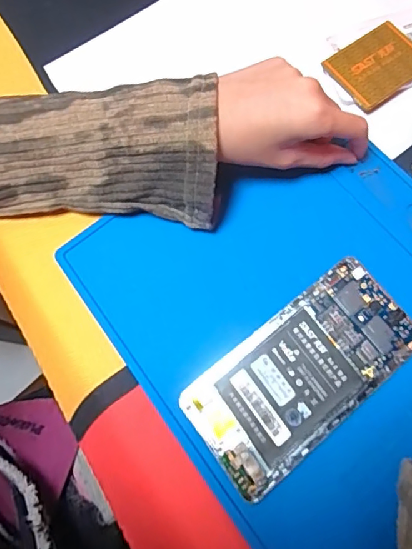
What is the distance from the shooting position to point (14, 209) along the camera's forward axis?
346 millimetres

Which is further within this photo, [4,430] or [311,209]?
[4,430]

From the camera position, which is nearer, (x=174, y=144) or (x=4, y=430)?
(x=174, y=144)

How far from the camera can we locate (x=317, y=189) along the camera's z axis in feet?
1.103

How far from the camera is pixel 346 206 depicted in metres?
0.334

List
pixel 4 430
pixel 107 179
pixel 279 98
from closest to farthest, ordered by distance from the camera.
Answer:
pixel 279 98, pixel 107 179, pixel 4 430

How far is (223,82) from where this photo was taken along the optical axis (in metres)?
0.296

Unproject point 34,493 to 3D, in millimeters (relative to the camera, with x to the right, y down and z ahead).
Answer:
(-135, 167, 452)

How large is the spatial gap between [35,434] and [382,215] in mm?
384

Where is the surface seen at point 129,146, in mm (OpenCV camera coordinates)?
(-47, -83, 298)

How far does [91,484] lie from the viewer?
1.659 ft

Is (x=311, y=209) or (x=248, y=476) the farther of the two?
(x=311, y=209)

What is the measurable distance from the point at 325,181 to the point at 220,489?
0.667ft

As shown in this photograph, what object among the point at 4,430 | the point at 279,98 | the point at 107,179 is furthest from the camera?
the point at 4,430

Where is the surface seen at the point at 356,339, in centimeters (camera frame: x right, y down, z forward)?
(9.5, 3.7, 30.6)

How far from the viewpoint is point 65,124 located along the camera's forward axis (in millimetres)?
301

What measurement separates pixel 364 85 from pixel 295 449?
0.257 m

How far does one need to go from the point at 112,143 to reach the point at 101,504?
35.1 cm

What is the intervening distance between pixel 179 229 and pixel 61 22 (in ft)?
0.730

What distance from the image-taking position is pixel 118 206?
1.095ft

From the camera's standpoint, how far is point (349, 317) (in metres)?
0.310

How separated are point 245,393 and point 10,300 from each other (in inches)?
6.95

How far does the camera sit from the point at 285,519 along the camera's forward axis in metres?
0.297
